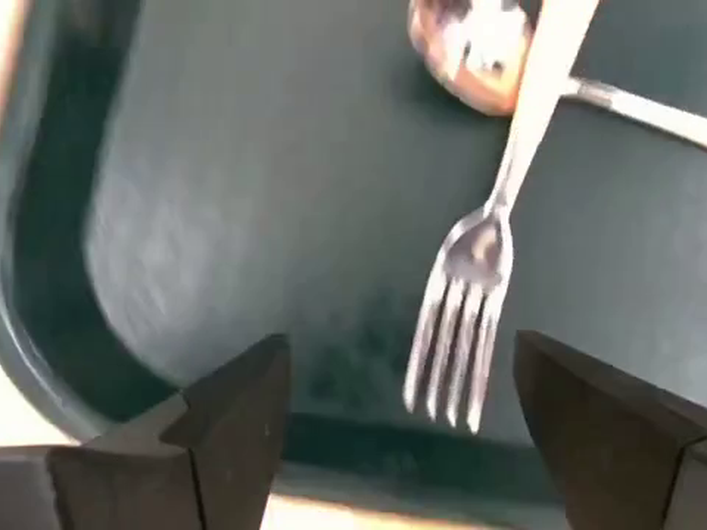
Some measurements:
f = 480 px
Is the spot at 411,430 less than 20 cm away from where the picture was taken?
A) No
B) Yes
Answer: B)
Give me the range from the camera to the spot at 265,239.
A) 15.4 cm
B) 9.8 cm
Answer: A)
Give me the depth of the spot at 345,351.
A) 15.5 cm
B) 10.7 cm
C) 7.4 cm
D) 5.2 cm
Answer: A)
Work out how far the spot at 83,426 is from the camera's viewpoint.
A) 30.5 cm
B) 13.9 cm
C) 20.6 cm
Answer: B)
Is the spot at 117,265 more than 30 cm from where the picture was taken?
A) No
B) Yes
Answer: A)
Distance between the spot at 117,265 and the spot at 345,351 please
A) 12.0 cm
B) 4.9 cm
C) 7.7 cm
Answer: C)
